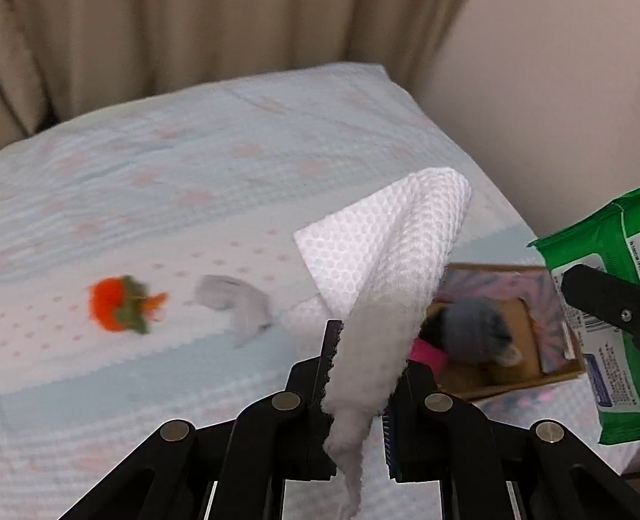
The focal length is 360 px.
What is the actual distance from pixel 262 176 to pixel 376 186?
0.20 m

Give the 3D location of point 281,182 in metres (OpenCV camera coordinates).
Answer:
(-0.068, -0.132, 0.616)

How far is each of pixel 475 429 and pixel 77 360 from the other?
0.53 m

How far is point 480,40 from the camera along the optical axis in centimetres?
71.3

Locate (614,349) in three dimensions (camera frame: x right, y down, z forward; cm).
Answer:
(12.6, 4.1, 11.7)

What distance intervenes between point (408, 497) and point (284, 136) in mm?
629

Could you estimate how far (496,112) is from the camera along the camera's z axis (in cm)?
75.9

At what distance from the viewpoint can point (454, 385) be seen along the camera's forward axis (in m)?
0.45

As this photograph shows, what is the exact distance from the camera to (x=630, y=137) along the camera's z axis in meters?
0.46

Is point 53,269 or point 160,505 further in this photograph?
point 53,269

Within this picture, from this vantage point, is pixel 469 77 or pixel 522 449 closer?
pixel 522 449

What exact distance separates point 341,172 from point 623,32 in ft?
2.03

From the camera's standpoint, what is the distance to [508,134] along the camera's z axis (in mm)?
749

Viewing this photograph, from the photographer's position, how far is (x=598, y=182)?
1.850 ft

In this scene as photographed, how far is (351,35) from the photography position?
0.85 m

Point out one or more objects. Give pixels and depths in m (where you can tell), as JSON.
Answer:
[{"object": "white waffle-textured cloth", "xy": [397, 281]}, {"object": "plain wall", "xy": [627, 57], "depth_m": 0.401}, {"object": "bed", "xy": [68, 210], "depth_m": 0.532}]

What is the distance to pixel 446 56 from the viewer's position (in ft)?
2.75

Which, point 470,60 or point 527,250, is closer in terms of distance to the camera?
point 527,250
